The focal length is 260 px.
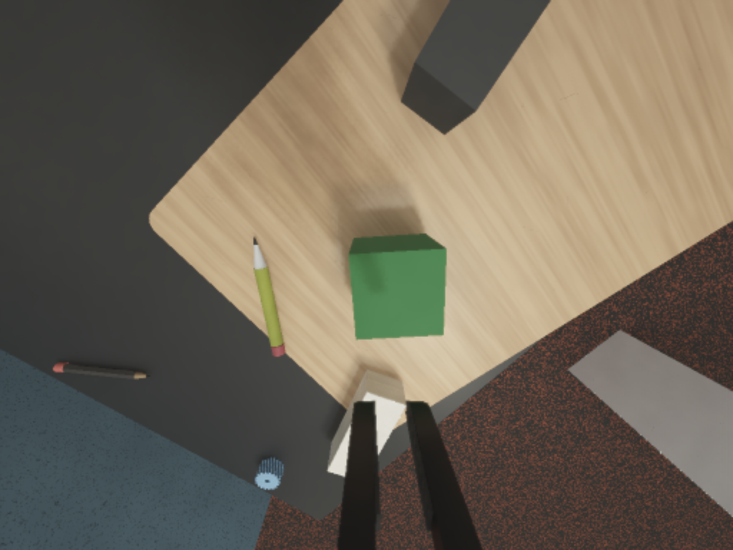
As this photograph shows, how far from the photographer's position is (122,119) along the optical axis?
18.4 cm

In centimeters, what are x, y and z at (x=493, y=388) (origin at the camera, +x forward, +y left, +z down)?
(121.5, -60.2, 54.1)

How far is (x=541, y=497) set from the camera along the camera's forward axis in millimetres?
1445

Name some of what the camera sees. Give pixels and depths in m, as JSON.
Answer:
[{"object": "marker", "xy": [268, 301], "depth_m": 0.215}, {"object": "gear", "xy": [269, 473], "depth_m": 0.271}, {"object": "block", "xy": [387, 414], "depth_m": 0.226}, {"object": "cube", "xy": [398, 285], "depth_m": 0.159}, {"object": "pencil", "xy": [99, 371], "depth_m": 0.243}]

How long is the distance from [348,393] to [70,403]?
480 millimetres

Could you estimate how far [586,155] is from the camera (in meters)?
0.189

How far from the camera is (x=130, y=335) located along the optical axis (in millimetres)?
239

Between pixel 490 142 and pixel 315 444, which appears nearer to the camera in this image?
pixel 490 142

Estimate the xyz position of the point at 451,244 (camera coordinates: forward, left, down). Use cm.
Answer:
(21.0, -7.0, -2.5)

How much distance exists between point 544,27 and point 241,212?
24.5 centimetres

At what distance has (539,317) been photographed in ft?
0.753

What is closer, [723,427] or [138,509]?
[138,509]

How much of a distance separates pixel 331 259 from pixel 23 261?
0.861ft

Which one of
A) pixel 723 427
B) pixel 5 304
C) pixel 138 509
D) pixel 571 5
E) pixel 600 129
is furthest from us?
pixel 723 427

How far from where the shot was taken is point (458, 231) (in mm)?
206

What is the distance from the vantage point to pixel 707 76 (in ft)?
0.569

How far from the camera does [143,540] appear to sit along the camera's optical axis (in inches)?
13.81

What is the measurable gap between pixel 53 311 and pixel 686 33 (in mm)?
531
